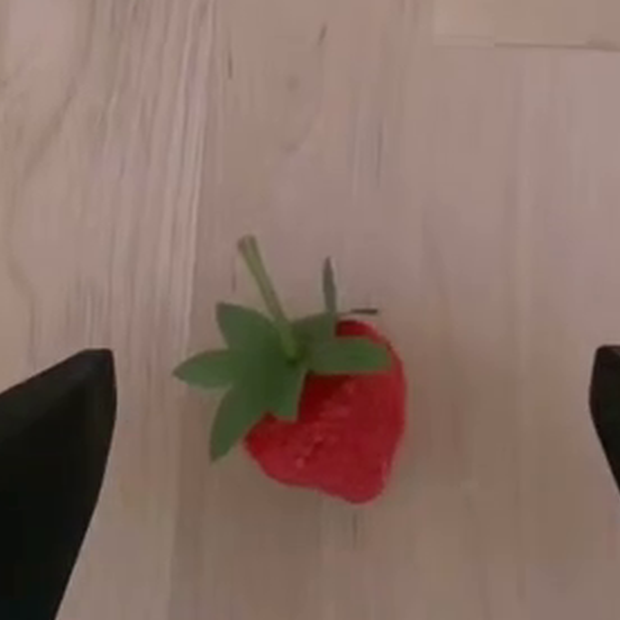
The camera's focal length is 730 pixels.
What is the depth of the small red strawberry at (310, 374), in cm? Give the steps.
Physical size ≈ 3.3 cm
Endpoints: (225, 345), (403, 406)
Apparent size = sqrt((403 - 225)^2 + (406 - 345)^2) = 188 px
Distance = focal length * physical size / apparent size = 730 * 3.3 / 188 = 12.8 cm
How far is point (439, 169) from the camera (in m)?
0.152
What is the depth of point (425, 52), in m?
0.155
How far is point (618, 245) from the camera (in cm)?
14.8
